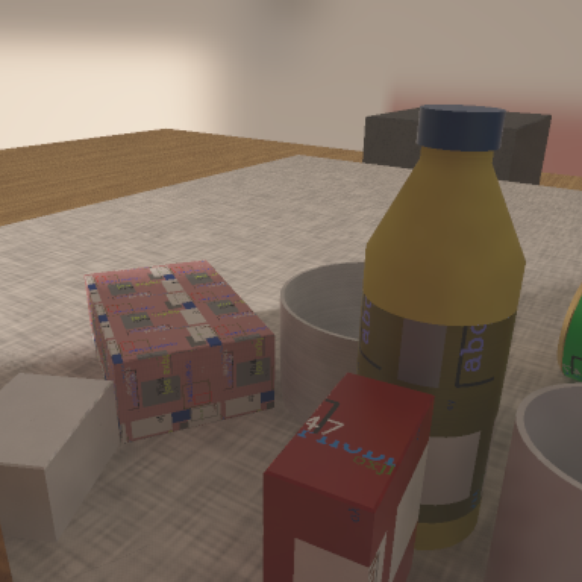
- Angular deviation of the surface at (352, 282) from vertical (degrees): 0°
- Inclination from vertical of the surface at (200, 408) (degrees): 0°
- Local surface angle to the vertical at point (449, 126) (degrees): 0°
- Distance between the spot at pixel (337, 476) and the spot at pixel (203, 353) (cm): 15.7 cm
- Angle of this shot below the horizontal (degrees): 22°
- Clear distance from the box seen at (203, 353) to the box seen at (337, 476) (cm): 10.1 cm
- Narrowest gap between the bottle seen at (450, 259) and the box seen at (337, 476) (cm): 0.8 cm
